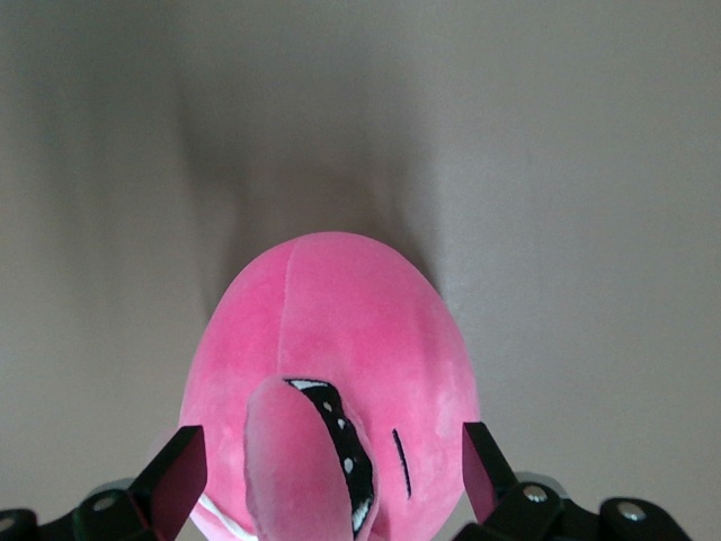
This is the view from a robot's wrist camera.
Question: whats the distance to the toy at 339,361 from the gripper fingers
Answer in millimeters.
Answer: 26

